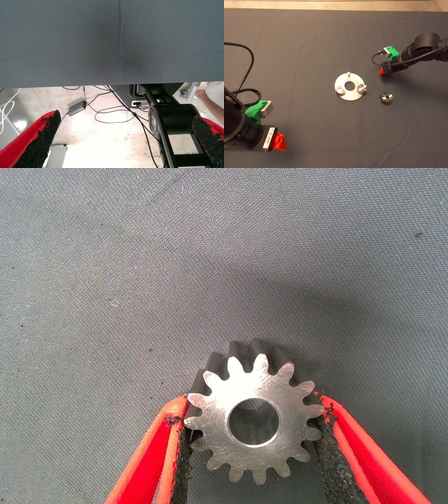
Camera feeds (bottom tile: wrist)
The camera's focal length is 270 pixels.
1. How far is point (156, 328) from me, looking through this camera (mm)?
roughly 101 millimeters
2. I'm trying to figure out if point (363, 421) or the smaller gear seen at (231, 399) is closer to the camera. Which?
the smaller gear seen at (231, 399)
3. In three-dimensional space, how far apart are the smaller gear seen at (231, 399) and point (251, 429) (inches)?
roughly 0.6 inches
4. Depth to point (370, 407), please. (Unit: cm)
roughly 10.2 centimeters
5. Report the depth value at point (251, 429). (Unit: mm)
roughly 85 millimeters
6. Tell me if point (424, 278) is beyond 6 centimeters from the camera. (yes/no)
yes
